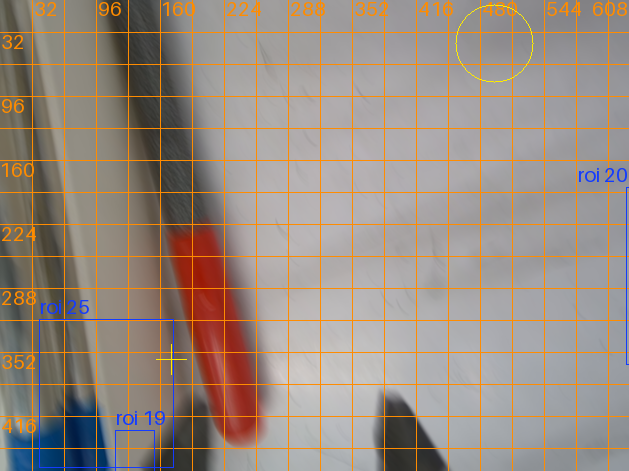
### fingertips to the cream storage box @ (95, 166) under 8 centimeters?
nope

